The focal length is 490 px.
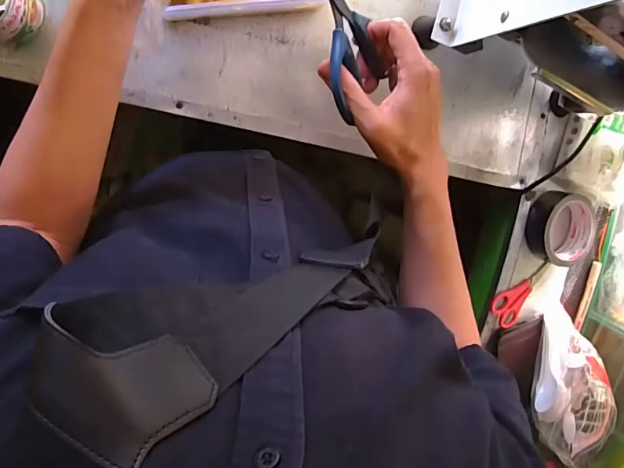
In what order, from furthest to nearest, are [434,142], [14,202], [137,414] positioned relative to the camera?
[434,142] → [14,202] → [137,414]

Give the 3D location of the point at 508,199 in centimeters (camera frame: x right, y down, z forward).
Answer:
(26.7, -3.6, 62.1)

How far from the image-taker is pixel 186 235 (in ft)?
1.100

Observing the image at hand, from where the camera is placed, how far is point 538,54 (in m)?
0.392

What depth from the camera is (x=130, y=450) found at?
0.179 meters

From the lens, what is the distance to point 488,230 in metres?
0.680

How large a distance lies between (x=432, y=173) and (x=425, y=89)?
0.076m

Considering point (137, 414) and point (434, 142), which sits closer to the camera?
point (137, 414)

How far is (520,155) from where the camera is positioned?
0.584m

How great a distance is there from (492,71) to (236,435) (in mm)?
512

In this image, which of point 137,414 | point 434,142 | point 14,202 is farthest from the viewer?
point 434,142

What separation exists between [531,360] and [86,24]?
0.671m

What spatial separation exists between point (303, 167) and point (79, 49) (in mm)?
836

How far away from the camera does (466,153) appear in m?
0.564

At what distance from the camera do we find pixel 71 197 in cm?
36.0

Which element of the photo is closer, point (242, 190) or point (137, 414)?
point (137, 414)

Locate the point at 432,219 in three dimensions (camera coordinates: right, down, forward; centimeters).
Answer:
(11.1, -1.0, 43.7)

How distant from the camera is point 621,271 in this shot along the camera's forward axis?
24.42 inches

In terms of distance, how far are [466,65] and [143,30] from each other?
376 mm

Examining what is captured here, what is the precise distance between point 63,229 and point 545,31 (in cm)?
46.0

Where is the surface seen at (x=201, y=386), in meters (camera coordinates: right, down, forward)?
(-0.048, 0.072, 0.214)

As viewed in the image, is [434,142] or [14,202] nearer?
[14,202]

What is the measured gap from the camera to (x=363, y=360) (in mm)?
256
